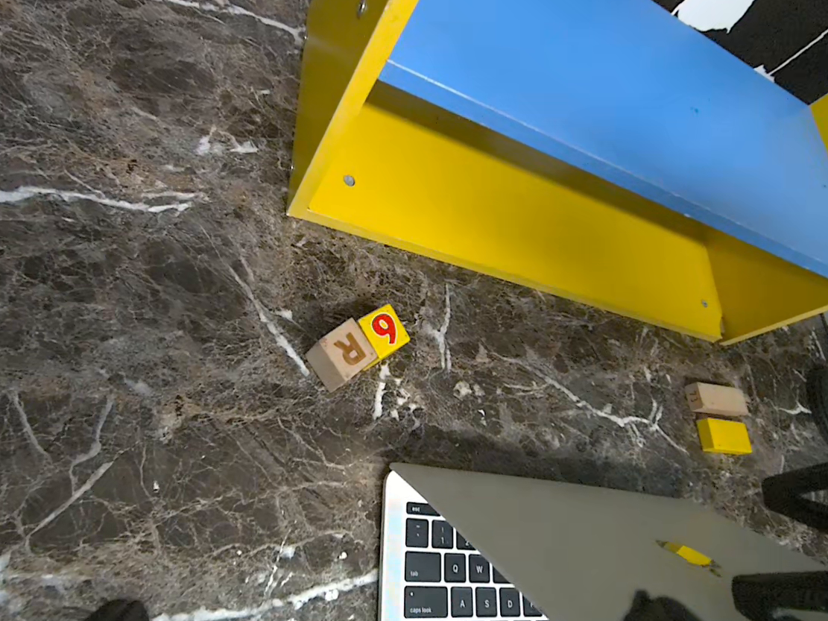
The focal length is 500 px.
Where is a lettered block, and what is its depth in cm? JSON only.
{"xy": [343, 354], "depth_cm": 31.5}
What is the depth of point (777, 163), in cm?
43.2
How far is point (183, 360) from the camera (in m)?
0.298
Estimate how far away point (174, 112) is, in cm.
34.9
